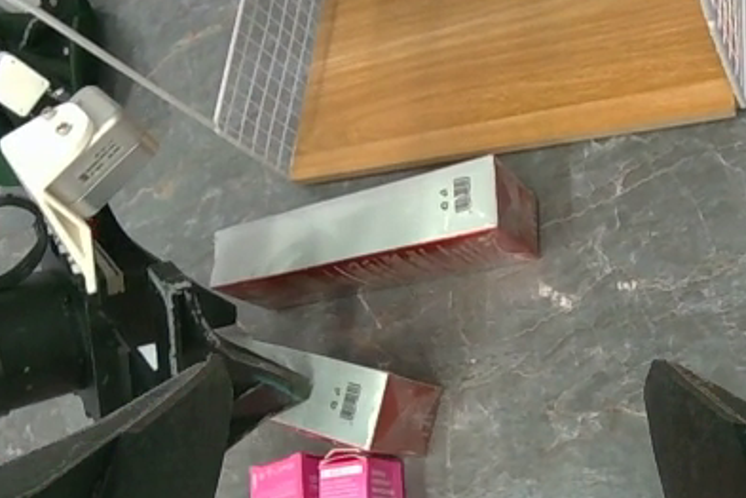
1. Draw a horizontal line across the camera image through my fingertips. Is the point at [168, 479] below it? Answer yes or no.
Yes.
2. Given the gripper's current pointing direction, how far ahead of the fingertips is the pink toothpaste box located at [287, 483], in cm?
9.9 cm.
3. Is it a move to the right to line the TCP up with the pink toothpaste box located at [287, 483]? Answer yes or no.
No.
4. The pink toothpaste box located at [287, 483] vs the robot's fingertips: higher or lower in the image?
Lower.
